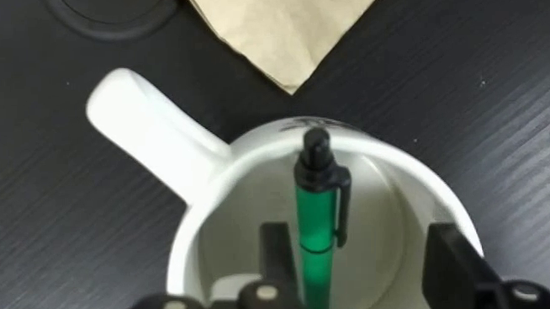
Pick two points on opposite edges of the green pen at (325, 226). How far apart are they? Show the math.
Actual size ≈ 1.4 cm
Opposite edges: (298, 226), (346, 226)
Size in pixels = 346 − 298 = 48 px
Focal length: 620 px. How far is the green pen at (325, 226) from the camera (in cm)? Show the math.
Depth = focal length × actual size ÷ size in pixels = 620 × 1.4 ÷ 48 = 18.1 cm
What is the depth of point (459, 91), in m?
0.264
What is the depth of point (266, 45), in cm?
25.5
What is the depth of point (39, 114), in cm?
26.8
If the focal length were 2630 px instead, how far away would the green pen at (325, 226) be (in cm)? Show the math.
Depth = focal length × actual size ÷ size in pixels = 2630 × 1.4 ÷ 48 = 76.7 cm
